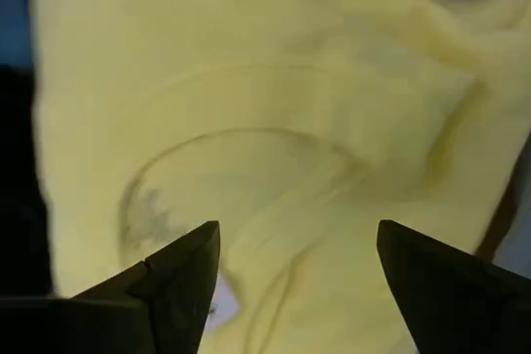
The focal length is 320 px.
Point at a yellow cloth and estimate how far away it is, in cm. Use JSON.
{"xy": [275, 147], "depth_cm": 12.9}
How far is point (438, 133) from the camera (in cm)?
11.3
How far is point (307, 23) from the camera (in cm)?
11.3
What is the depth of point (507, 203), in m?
0.118
